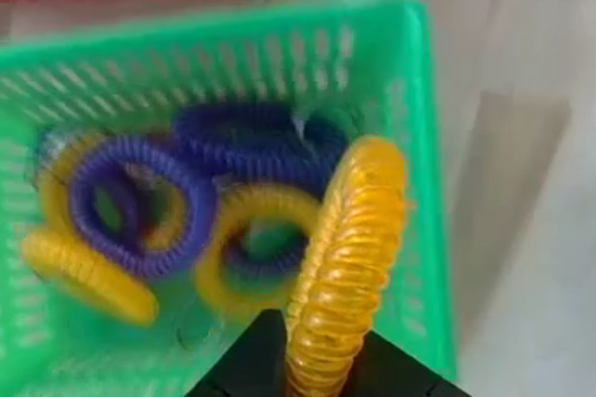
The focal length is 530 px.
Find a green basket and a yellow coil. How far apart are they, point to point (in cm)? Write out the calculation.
Green basket: pixel (43, 368), depth ≈ 19.2 cm
Yellow coil: pixel (354, 244), depth ≈ 8.2 cm
Offset across the image ≈ 10.2 cm
Depth offset = 19.2 - 8.2 = 11.0 cm
Distance = sqrt(offset across the image^2 + depth offset^2) = sqrt(10.2^2 + 11.0^2) = 15.0 cm
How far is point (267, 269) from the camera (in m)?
0.18
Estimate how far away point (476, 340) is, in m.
0.19
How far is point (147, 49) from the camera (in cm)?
14.7
